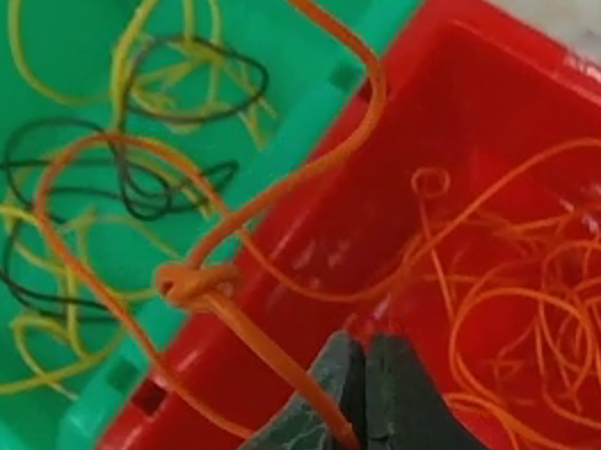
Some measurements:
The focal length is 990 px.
Which one is farther, camera-wise: the spot at (33,199) or the spot at (341,373)? Answer in a sentence.
=> My answer is the spot at (33,199).
Is the spot at (522,350) less than 20 in from the camera?
=> yes
Depth reading at the spot at (33,71)? Tell me briefly.
=> 12 in, roughly.
Range to the spot at (193,46)? Answer in a sentence.
=> The spot at (193,46) sits about 11 in away.
What distance is the spot at (108,117) from the camera at? Answer in a sentence.
=> The spot at (108,117) sits about 13 in away.
Depth reading at the spot at (26,325)? Tell me briefly.
=> 12 in, roughly.
